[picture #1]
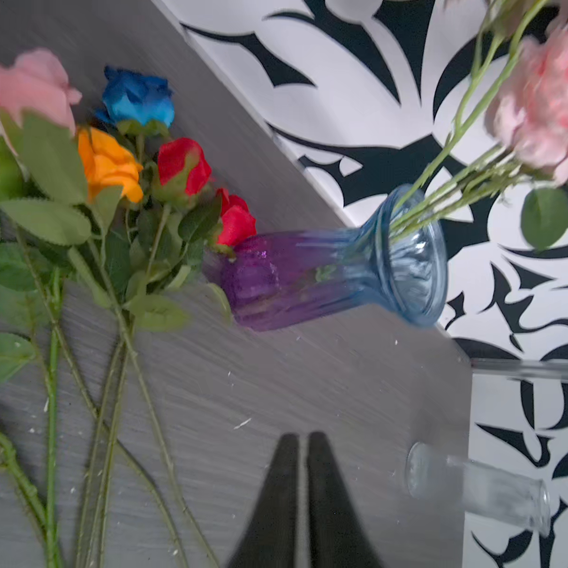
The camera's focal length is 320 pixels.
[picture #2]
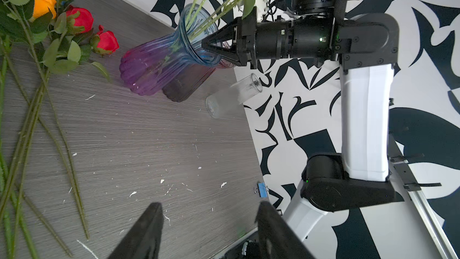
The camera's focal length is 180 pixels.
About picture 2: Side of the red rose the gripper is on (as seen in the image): right
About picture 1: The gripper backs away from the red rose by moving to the right.
